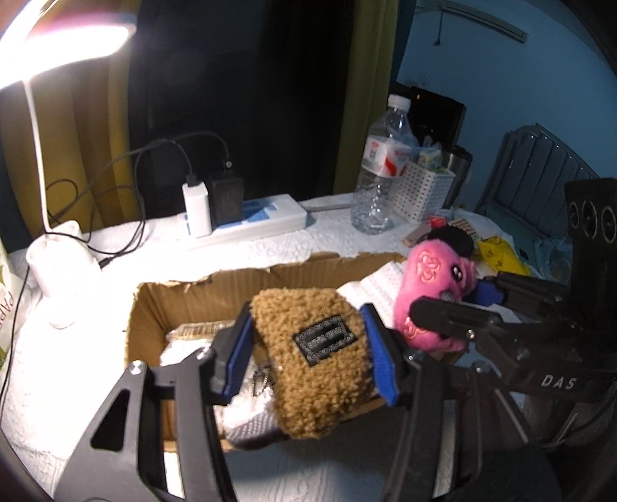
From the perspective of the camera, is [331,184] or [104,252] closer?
[104,252]

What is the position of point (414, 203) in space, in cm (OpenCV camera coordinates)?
(20.9, -9.0, 42.0)

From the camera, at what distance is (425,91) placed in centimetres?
132.6

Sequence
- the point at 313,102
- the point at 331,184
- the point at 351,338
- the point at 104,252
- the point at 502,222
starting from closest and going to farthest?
the point at 351,338 → the point at 104,252 → the point at 313,102 → the point at 331,184 → the point at 502,222

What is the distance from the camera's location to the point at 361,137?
869 millimetres

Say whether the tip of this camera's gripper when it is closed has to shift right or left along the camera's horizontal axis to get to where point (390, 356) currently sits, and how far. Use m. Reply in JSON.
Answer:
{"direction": "right", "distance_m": 0.031}

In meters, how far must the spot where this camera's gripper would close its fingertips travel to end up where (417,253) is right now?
0.079

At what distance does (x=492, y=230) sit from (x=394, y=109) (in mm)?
346

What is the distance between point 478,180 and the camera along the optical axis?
1572mm

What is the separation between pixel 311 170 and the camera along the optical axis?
93.9 centimetres

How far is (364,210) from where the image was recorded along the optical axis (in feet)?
1.192

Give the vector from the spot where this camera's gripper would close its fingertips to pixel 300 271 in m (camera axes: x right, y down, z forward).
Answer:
(-0.006, -0.015, 0.078)

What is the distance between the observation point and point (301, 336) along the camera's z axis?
0.096 m

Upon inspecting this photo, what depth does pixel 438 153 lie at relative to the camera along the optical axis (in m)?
0.366

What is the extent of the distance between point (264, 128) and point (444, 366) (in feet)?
2.577

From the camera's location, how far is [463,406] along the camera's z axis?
55mm

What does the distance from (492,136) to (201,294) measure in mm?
2183

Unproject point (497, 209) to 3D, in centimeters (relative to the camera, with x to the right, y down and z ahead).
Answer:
(164.4, -34.2, 152.9)

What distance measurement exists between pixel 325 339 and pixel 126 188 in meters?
0.490

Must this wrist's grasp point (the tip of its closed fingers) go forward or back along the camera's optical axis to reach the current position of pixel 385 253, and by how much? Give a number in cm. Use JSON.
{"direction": "forward", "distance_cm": 10.6}

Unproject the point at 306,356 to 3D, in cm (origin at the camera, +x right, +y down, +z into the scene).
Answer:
(0.0, 4.4, 9.1)

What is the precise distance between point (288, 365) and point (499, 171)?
2.177 m

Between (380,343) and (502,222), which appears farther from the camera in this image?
(502,222)

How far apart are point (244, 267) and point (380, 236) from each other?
0.753ft

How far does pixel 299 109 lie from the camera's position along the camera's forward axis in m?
0.727

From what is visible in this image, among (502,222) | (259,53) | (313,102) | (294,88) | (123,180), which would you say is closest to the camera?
(123,180)

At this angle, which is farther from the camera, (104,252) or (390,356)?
(104,252)
